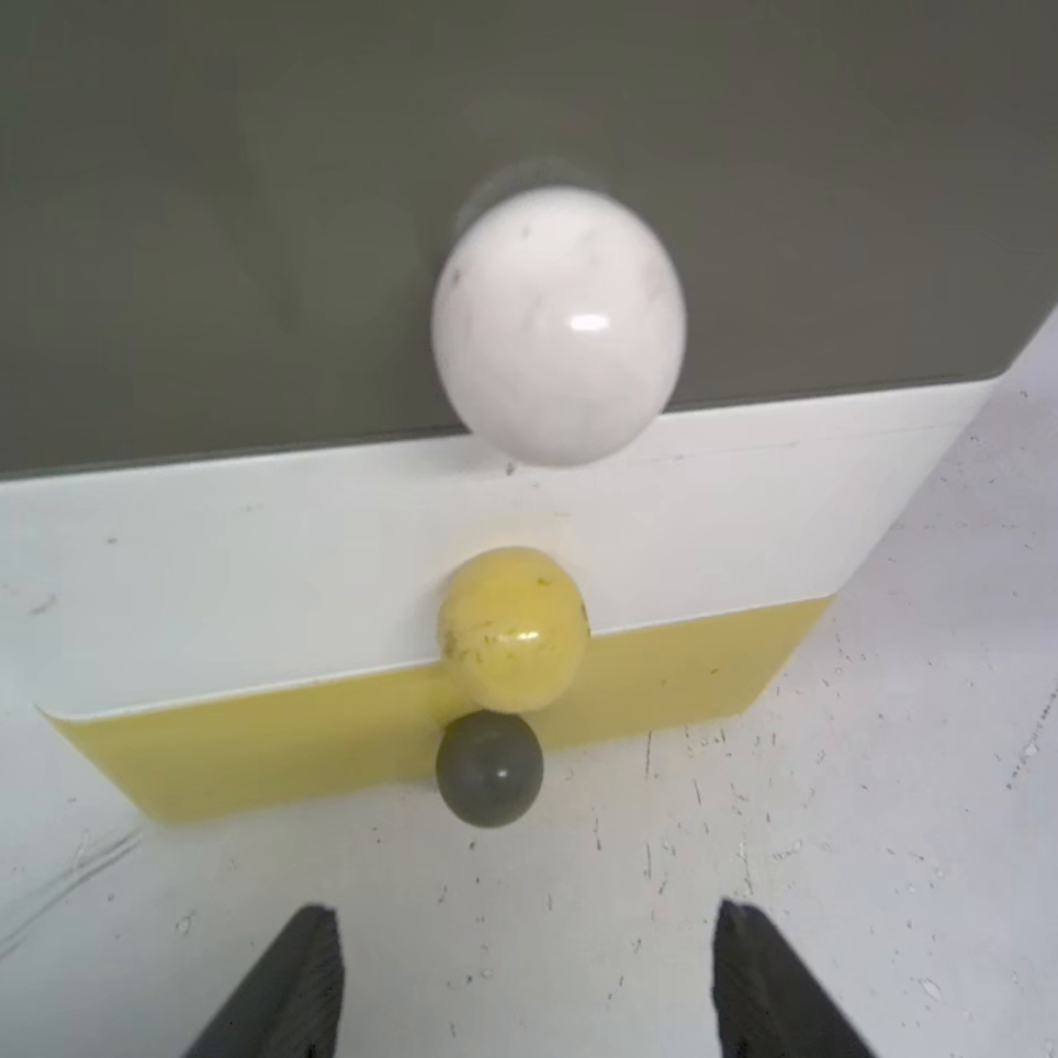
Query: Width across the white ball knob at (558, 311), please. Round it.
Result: about 3 centimetres
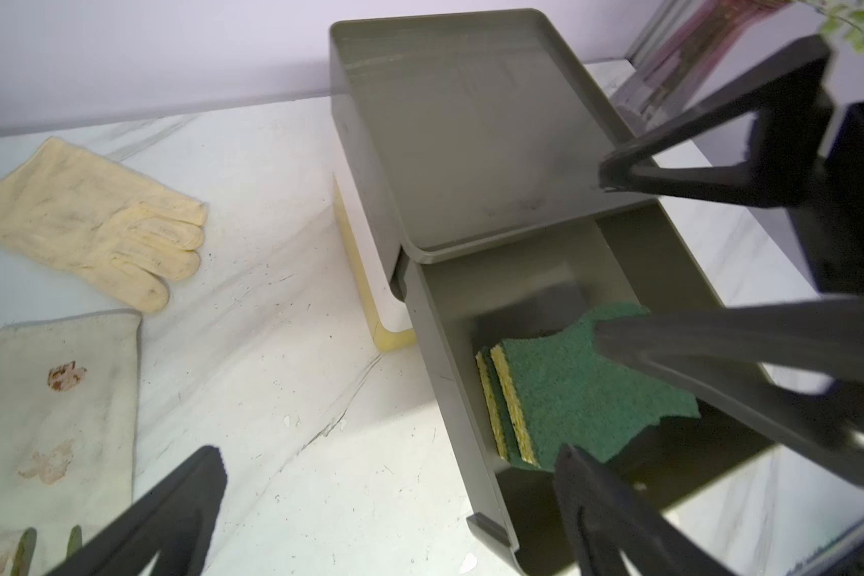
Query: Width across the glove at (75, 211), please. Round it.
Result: about 14 centimetres
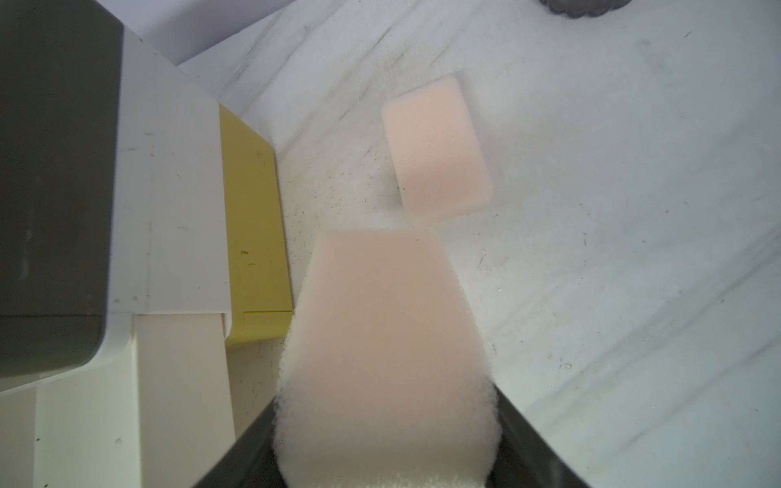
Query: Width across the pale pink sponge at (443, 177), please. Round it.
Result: about 7 centimetres
